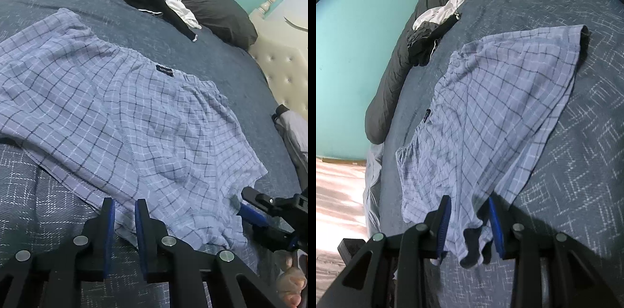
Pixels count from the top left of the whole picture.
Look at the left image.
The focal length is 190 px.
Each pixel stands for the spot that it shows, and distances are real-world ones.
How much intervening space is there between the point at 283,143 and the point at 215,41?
1.785 ft

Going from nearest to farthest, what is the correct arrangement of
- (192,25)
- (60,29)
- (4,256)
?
1. (4,256)
2. (60,29)
3. (192,25)

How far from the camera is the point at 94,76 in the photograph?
0.194 meters

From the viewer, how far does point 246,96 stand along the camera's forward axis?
0.567 metres

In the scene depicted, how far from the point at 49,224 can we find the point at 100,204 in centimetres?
4.3

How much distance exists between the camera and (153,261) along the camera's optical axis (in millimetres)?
70

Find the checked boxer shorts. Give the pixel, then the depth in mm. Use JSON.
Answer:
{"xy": [92, 115], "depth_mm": 167}

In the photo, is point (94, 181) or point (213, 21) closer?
point (94, 181)

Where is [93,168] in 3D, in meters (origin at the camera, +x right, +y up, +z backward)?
(-0.045, -0.011, -0.138)

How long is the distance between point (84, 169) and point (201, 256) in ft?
0.324

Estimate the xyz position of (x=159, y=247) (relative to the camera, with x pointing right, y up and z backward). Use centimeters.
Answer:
(0.4, -4.0, -7.6)

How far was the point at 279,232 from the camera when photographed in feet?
0.712

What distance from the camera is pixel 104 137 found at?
0.541 feet

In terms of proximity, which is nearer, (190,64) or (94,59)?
(94,59)

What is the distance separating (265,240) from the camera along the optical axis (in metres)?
0.230

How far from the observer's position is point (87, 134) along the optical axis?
156mm

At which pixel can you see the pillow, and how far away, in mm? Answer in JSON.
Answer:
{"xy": [213, 7], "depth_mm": 744}

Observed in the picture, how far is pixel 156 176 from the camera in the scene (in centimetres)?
18.2

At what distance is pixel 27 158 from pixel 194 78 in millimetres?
291
